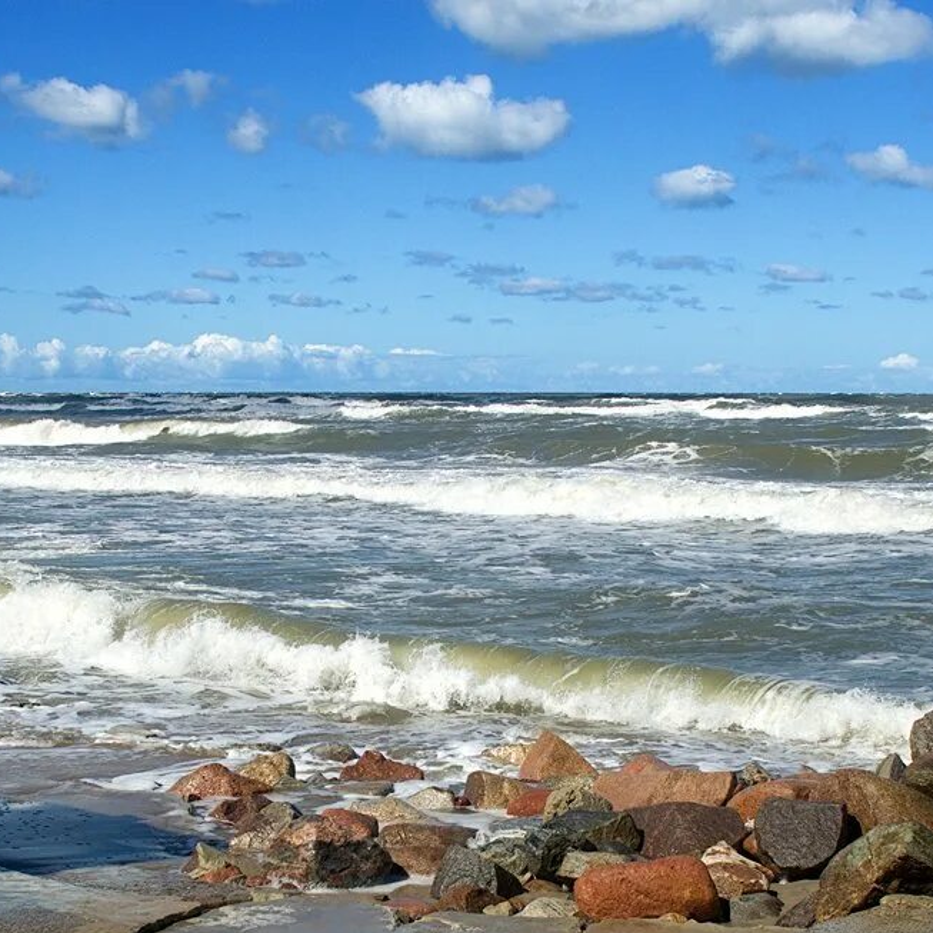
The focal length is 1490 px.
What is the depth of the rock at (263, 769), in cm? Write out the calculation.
Endpoints: (237, 769), (296, 769)
Physical size ≈ 32.9 cm
Size in the image = 296 - 237 = 59 px
Depth = focal length × physical size / size in the image = 1490 × 32.9 / 59 = 830.9 cm
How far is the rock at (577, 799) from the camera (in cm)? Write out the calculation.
Endpoints: (541, 814), (611, 804)
Physical size ≈ 34.7 cm
Size in the image = √((611 - 541)² + (814 - 804)²) = 71 px
Depth = focal length × physical size / size in the image = 1490 × 34.7 / 71 = 728.2 cm
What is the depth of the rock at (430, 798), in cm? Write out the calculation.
Endpoints: (404, 798), (456, 797)
Physical size ≈ 27.8 cm
Size in the image = √((456 - 404)² + (798 - 797)²) = 52 px
Depth = focal length × physical size / size in the image = 1490 × 27.8 / 52 = 796.6 cm
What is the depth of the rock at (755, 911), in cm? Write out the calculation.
Endpoints: (727, 909), (783, 906)
Physical size ≈ 21.8 cm
Size in the image = √((783 - 727)² + (909 - 906)²) = 56 px
Depth = focal length × physical size / size in the image = 1490 × 21.8 / 56 = 580.0 cm
